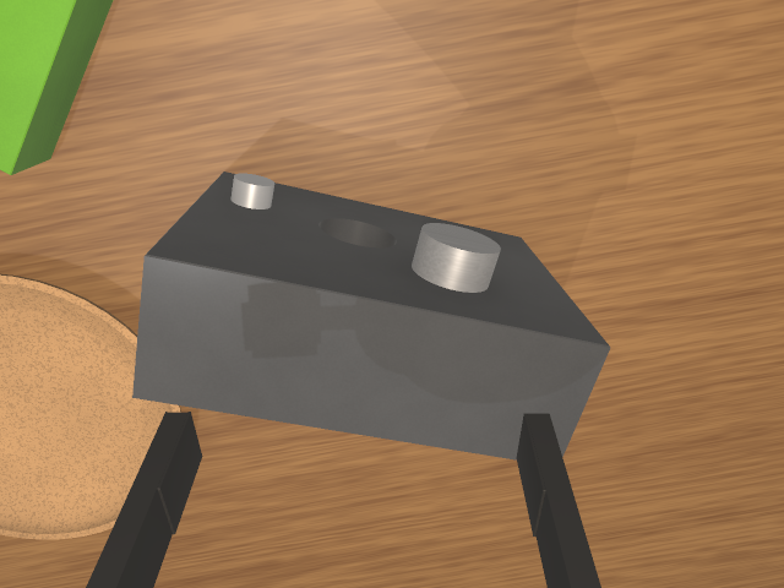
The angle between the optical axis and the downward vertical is 24°.
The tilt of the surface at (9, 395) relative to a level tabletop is 0°.
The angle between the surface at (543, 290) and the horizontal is 90°.
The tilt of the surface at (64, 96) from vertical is 0°.
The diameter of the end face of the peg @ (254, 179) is 1.8 centimeters.
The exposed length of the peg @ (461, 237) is 1.6 centimeters.
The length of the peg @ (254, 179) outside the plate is 1.1 centimeters.
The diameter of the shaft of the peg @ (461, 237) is 3.2 centimeters.
